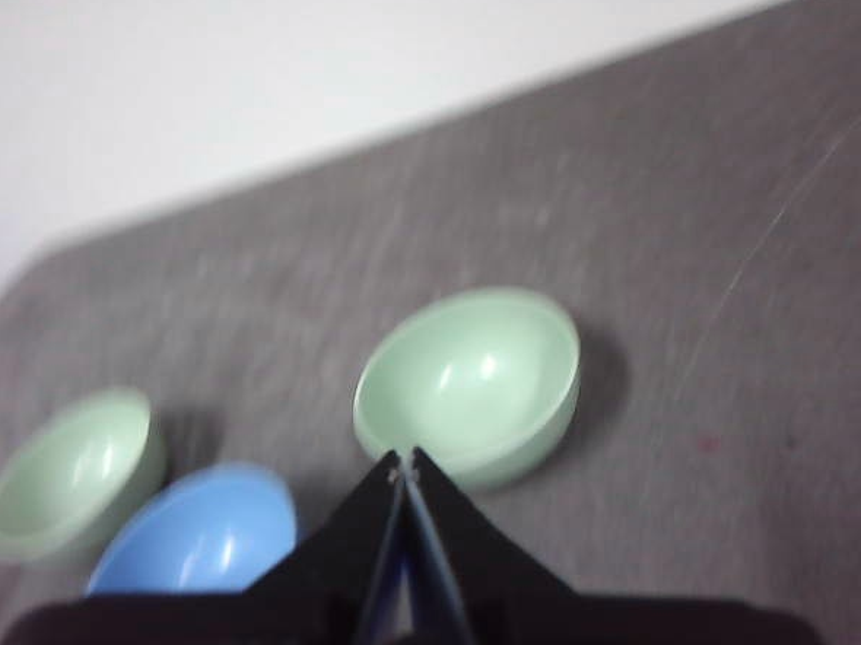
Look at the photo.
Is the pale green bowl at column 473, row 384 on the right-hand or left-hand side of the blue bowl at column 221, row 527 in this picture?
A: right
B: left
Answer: A
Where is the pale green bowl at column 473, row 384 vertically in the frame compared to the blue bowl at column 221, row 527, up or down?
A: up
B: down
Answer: A
